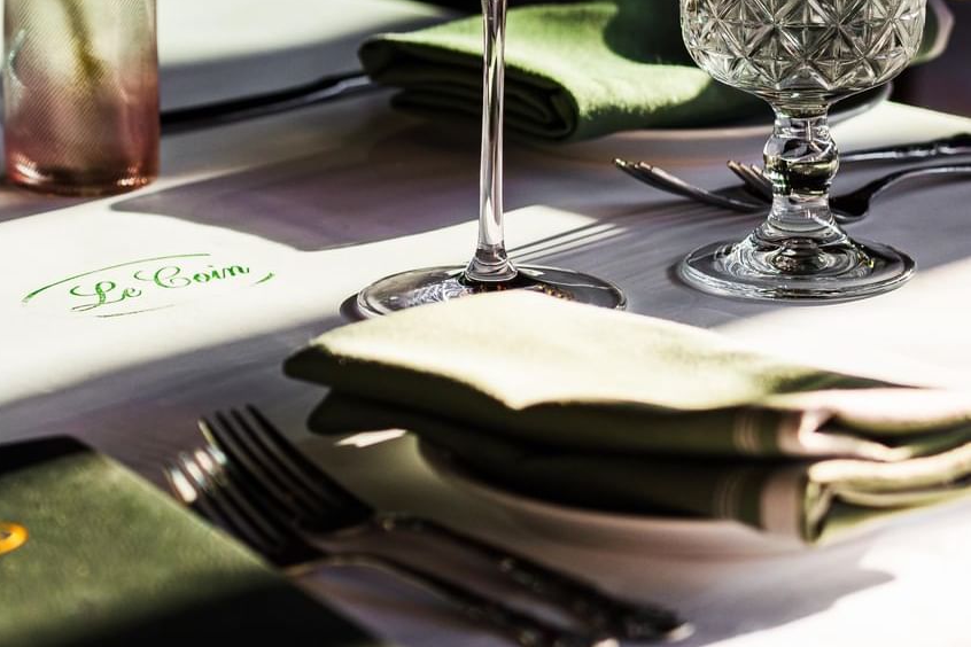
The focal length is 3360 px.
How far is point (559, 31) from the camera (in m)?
1.161
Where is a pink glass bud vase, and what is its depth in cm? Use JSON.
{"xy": [80, 9], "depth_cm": 105.8}
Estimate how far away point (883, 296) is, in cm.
96.8
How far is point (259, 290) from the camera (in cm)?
98.3
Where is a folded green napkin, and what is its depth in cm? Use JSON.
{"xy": [572, 69], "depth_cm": 110.2}
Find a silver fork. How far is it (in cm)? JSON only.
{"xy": [693, 192], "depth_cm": 104.6}
